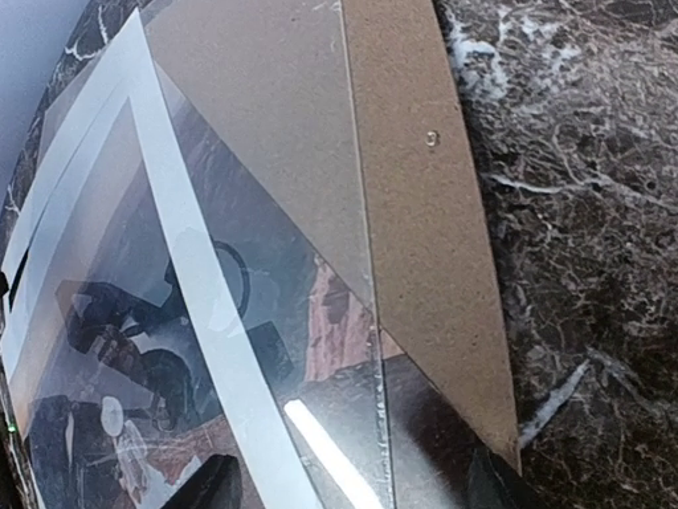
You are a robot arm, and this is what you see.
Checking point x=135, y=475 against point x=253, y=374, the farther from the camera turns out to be point x=135, y=475.
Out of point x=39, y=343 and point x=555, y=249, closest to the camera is point x=555, y=249.
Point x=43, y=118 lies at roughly 354mm from the camera.
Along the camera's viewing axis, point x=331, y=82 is 149mm out.
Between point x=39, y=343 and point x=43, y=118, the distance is 216mm.
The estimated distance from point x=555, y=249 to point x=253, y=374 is 104mm.
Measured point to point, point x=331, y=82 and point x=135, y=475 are 195mm apart.
